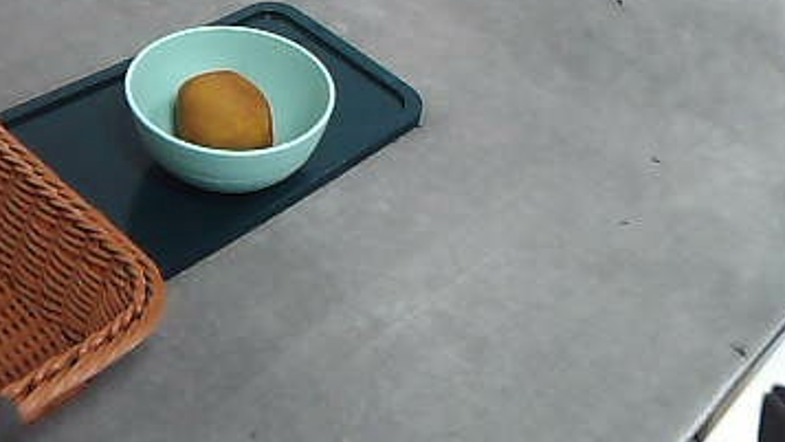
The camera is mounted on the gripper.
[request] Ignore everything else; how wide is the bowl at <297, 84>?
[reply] I'd estimate 0.115m.
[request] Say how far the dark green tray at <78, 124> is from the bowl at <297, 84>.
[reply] Roughly 0.139m.
